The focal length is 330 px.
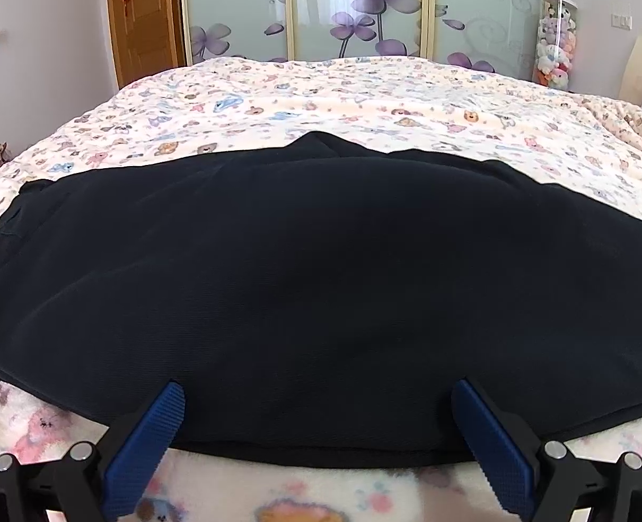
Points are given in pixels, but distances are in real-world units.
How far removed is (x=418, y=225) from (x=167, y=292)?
11.6cm

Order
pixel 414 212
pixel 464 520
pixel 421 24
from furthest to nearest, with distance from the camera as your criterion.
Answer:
pixel 421 24
pixel 414 212
pixel 464 520

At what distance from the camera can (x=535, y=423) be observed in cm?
9.3

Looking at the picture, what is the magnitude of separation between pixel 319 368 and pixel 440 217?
9.1 centimetres

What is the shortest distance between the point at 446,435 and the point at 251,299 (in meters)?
0.091

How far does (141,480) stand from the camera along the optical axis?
0.060 m

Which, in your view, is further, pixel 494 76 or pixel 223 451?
pixel 494 76

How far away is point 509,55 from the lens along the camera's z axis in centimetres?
157.6

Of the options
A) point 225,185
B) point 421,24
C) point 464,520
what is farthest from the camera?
point 421,24

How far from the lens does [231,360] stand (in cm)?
11.2

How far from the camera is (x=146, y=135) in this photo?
0.414 meters

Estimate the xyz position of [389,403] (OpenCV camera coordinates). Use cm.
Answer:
(2.4, 5.0, 10.5)

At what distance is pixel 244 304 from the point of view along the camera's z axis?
126 mm

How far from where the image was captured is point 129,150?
37.3 cm

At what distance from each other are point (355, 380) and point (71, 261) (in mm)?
177

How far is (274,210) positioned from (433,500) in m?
0.139

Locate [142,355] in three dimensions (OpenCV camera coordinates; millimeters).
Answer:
(-71, 36, 111)

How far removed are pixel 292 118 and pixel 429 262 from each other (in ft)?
1.116

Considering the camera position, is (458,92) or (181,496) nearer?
(181,496)

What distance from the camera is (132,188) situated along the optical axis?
0.200 m

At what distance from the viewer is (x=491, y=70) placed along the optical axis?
1.681 meters

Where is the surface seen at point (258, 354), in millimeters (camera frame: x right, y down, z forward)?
(-23, 34, 114)
